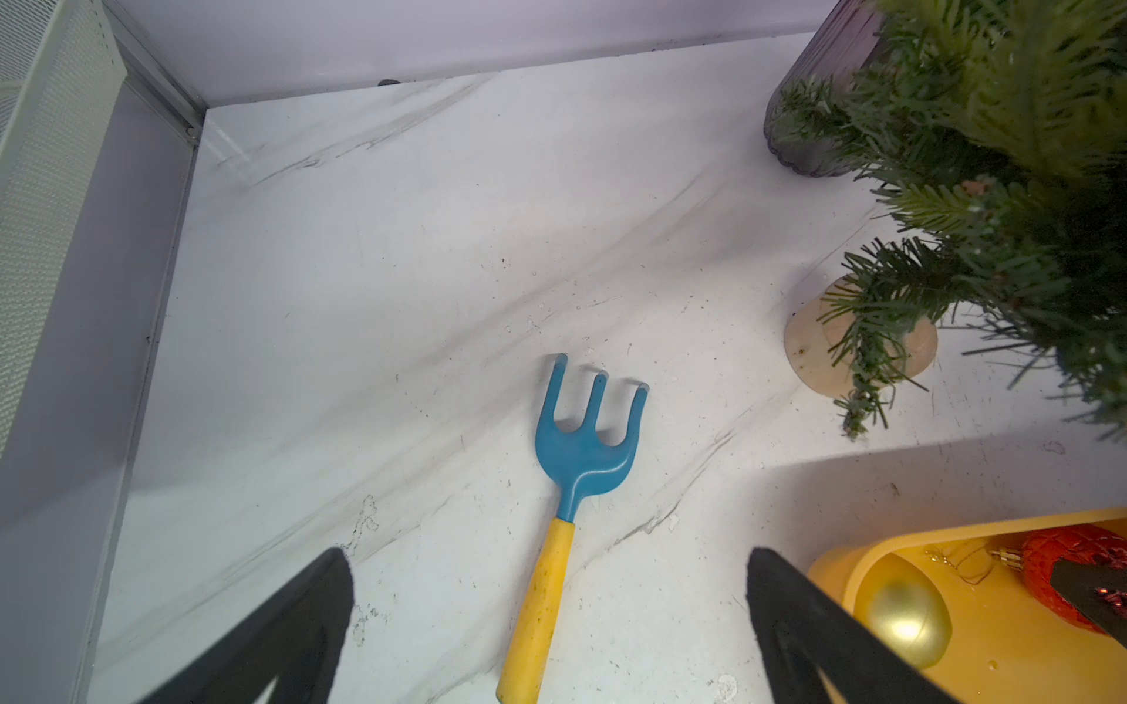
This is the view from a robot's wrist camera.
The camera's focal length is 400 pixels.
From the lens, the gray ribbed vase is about 28.9 cm away.
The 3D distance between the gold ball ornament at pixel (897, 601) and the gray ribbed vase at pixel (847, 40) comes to 35.2 cm.
